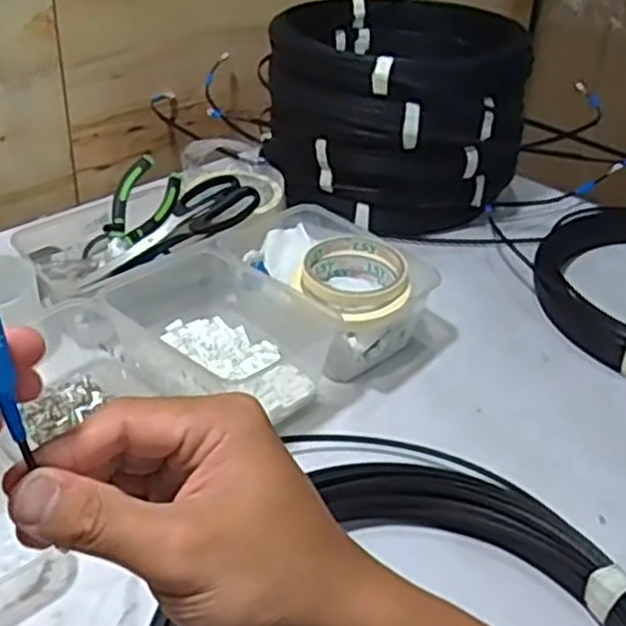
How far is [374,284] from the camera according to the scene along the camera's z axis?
0.676 meters

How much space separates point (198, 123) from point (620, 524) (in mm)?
762

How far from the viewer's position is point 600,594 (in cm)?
45.5

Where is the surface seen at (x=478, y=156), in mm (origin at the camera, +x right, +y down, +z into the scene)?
(166, -156, 778)

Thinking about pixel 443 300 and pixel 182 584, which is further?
pixel 443 300

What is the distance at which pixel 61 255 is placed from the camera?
717mm

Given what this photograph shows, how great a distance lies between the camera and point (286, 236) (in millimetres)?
709

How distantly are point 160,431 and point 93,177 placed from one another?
799mm

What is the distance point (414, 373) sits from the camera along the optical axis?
65.4cm

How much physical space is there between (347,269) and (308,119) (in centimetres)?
19.0

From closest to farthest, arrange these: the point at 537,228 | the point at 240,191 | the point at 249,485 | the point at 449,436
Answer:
the point at 249,485 → the point at 449,436 → the point at 240,191 → the point at 537,228

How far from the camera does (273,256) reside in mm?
698

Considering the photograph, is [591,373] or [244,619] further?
[591,373]

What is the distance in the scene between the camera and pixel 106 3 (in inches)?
35.83

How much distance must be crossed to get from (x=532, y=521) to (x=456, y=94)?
1.308 feet

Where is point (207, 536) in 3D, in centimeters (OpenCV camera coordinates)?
(-3.5, 7.3, 25.8)

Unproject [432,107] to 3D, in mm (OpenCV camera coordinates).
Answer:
(110, -191, 717)

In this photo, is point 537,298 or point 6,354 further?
point 537,298

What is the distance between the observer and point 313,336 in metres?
0.623

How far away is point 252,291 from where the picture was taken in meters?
0.688

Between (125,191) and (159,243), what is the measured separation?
64 millimetres

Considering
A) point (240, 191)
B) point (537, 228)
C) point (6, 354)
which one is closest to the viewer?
point (6, 354)

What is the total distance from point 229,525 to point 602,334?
1.589 feet
